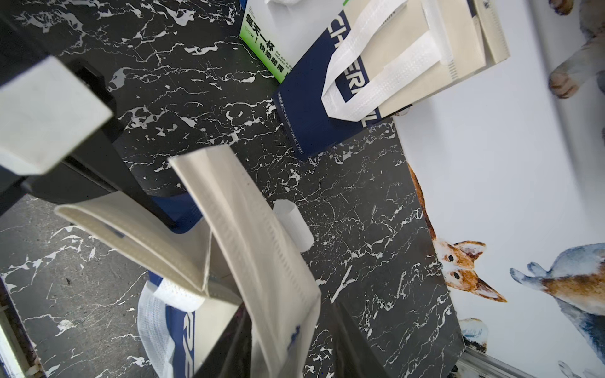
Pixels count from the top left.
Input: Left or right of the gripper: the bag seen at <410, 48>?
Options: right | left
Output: right
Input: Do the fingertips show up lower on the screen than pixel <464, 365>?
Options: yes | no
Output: no
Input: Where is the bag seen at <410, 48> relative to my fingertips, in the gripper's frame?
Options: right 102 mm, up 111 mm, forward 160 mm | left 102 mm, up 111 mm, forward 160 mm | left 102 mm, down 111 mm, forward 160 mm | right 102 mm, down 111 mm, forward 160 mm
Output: right 102 mm, up 111 mm, forward 160 mm
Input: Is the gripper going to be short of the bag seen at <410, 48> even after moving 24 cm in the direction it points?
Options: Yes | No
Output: No
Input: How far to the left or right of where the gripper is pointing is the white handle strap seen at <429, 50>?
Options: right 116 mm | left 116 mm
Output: right 116 mm
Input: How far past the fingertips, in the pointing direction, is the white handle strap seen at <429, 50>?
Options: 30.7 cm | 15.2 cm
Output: 15.2 cm
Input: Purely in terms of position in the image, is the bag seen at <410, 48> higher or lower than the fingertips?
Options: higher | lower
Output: higher
